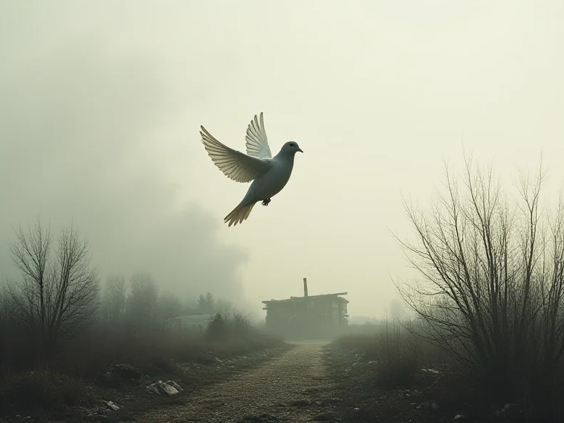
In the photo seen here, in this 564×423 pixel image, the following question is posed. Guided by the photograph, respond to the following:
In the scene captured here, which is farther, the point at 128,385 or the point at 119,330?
the point at 119,330

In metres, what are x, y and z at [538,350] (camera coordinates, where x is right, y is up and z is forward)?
(6.20, -3.36, 10.22)

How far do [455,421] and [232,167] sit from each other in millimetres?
8866

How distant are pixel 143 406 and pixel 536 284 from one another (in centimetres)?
1148

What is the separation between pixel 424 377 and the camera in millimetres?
12141

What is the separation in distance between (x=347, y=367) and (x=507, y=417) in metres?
10.4

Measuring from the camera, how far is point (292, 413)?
11.3 metres

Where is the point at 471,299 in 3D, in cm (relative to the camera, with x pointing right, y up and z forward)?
(487, -226, 1089)

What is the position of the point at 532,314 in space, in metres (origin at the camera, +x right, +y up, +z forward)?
(6.17, -2.53, 10.41)

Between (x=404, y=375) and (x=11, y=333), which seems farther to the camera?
(x=11, y=333)

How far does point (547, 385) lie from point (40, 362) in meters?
14.7

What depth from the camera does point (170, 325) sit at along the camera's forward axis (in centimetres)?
3644

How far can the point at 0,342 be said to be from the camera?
48.2ft

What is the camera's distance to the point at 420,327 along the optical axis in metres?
11.9

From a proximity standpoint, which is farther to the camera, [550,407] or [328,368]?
[328,368]

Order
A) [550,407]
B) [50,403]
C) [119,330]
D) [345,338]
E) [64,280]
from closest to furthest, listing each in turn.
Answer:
[550,407], [50,403], [64,280], [119,330], [345,338]

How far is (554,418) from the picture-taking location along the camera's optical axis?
29.1 feet

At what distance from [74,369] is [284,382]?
24.3 ft

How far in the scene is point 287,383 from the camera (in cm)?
1587

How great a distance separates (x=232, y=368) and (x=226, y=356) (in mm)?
2889

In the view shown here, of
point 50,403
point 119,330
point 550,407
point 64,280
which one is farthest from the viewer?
point 119,330

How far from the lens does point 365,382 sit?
14.1m

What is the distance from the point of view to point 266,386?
15.3 metres
